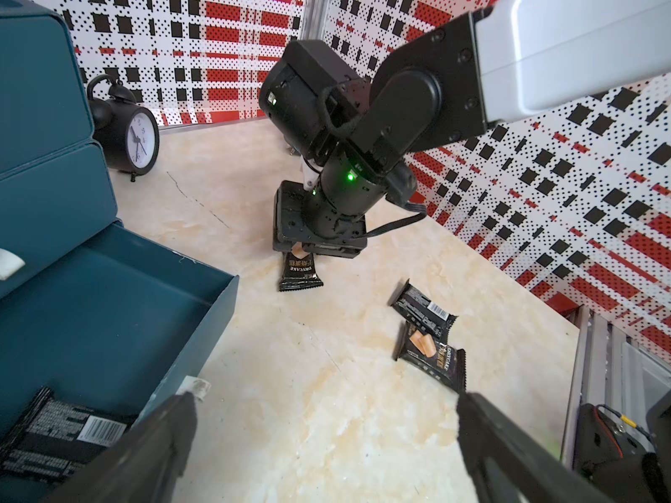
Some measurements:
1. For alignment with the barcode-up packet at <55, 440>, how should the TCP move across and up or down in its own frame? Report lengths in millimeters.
189mm left, 115mm down
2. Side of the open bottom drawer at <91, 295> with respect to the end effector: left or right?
Left
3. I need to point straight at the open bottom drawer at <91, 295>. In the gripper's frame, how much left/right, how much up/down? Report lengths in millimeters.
232mm left, 79mm down
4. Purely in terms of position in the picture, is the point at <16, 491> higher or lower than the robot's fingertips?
Lower
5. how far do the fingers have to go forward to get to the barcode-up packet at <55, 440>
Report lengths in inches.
About 2.3in
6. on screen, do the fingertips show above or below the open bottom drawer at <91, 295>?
Below
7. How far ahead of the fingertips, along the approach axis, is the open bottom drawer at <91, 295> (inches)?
About 6.7in
